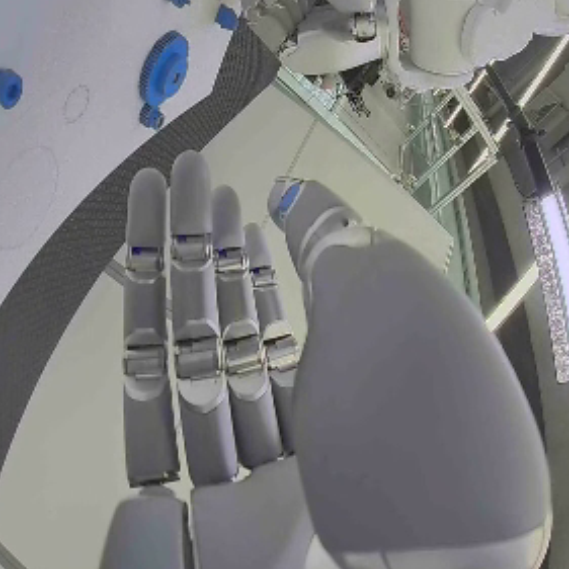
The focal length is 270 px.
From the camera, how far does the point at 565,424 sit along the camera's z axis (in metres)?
1.251

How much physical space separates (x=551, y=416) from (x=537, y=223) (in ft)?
6.582

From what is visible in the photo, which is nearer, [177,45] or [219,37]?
[177,45]

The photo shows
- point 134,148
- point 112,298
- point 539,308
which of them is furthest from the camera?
point 539,308

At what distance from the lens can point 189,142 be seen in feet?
1.453

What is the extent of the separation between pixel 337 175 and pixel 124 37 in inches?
48.60

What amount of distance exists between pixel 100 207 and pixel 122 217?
0.231 feet

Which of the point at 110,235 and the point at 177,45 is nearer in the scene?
the point at 177,45

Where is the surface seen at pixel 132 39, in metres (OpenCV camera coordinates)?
(-0.126, -0.152, 0.170)

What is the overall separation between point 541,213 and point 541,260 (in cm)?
9.7

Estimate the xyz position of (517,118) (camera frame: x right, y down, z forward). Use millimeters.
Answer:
(606, -370, 507)

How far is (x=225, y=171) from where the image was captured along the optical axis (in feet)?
3.981

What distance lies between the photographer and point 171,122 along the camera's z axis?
1.091ft

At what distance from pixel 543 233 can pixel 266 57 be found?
28.70 inches

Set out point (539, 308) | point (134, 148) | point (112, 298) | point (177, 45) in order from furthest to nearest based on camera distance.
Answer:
1. point (539, 308)
2. point (112, 298)
3. point (134, 148)
4. point (177, 45)

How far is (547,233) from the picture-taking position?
0.446m

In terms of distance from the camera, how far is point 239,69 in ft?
1.461

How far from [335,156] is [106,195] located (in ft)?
3.888

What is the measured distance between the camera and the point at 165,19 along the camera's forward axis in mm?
189

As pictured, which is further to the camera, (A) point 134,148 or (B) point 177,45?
(A) point 134,148

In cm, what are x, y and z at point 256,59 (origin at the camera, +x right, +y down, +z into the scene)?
(-7.0, -36.4, 49.1)

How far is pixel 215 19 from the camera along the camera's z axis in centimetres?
26.1

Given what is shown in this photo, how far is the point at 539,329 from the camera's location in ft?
5.346
